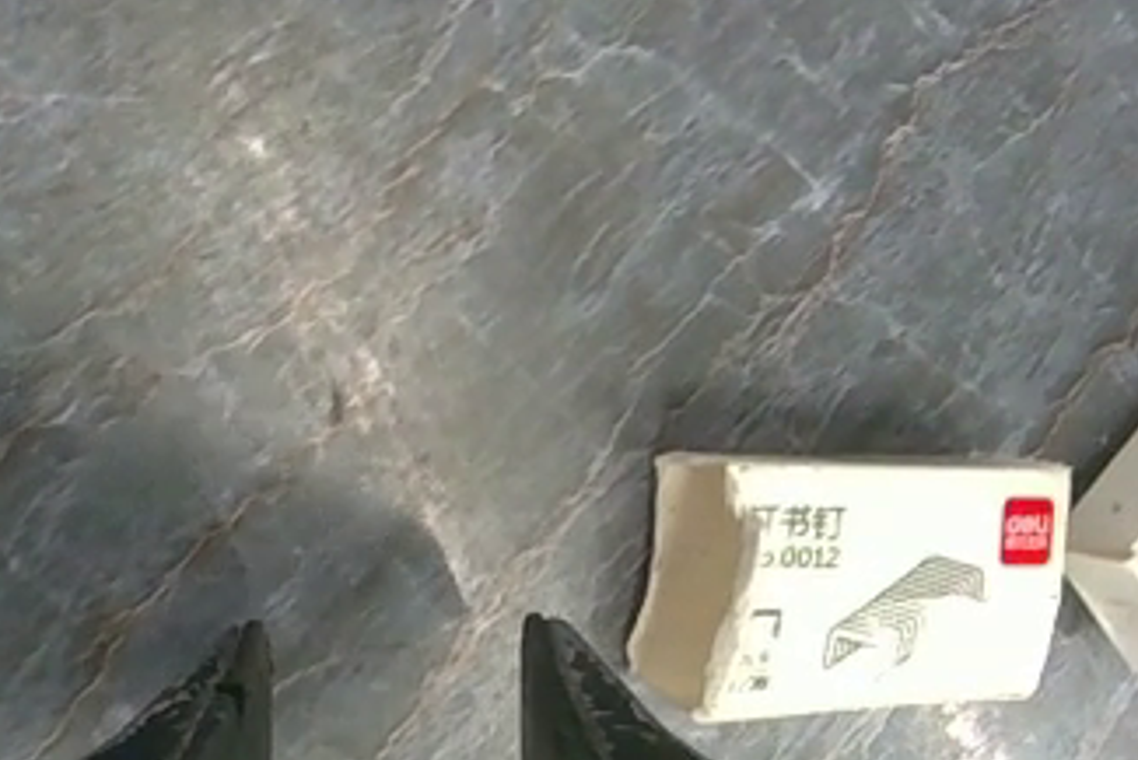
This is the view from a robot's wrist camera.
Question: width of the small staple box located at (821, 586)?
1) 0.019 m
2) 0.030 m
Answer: 2)

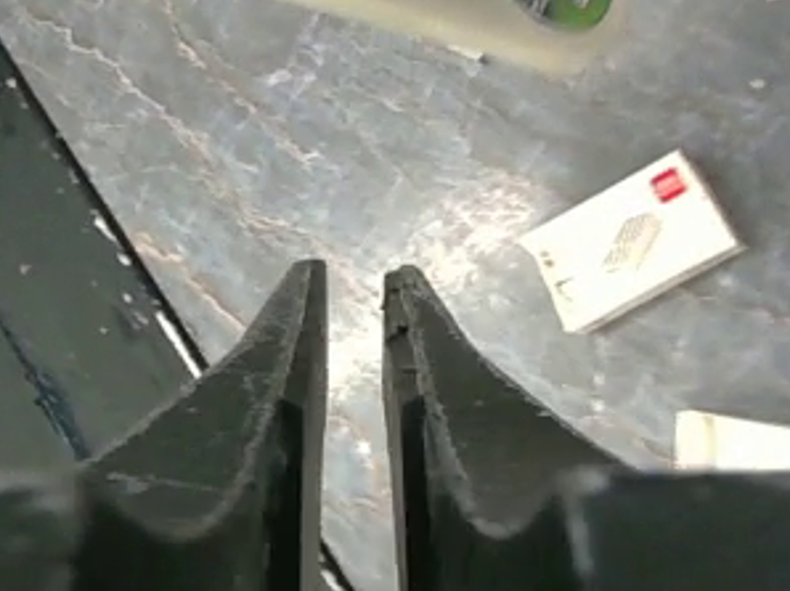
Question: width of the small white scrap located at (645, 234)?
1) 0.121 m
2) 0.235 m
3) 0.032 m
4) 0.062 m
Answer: 3)

